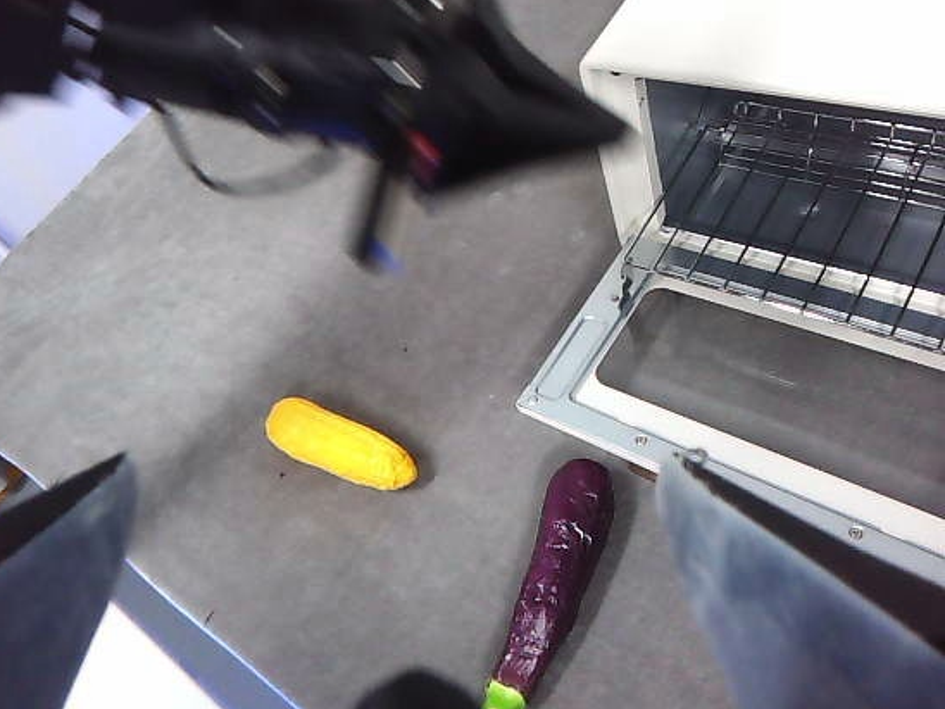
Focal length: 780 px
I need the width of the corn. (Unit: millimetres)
40 millimetres.
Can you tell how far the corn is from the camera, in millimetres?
575 millimetres.
